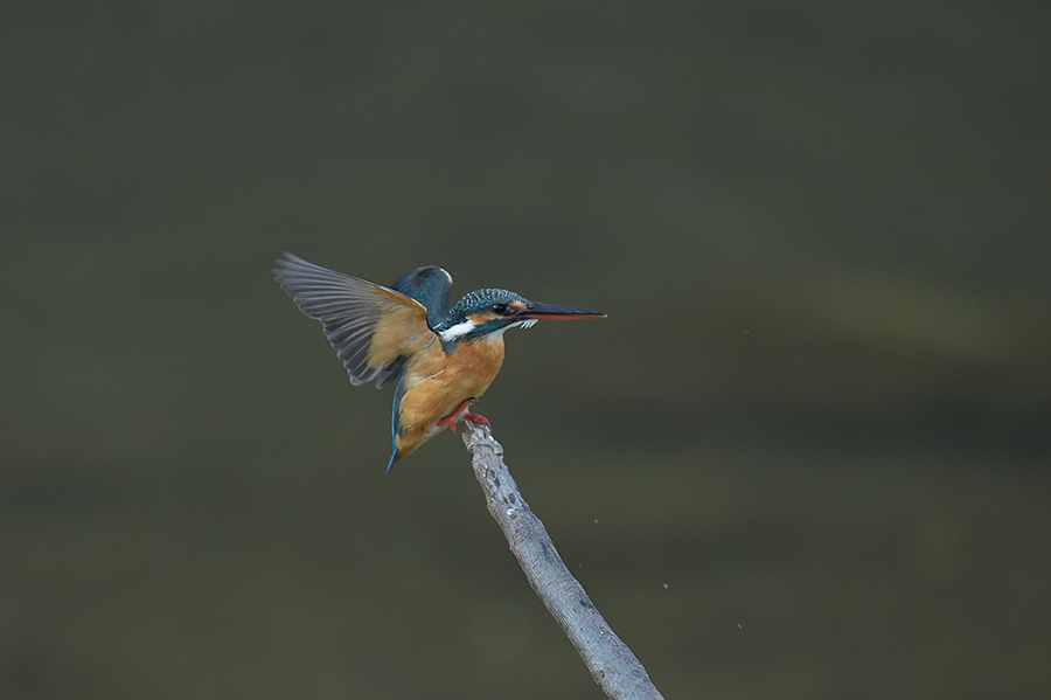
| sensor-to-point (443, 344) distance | 65.8 cm |
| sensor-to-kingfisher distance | 67.1 cm |
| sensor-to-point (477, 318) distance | 64.2 cm |
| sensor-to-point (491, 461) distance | 64.3 cm |
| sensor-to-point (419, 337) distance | 67.0 cm |
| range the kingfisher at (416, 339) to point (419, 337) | 0.2 cm |
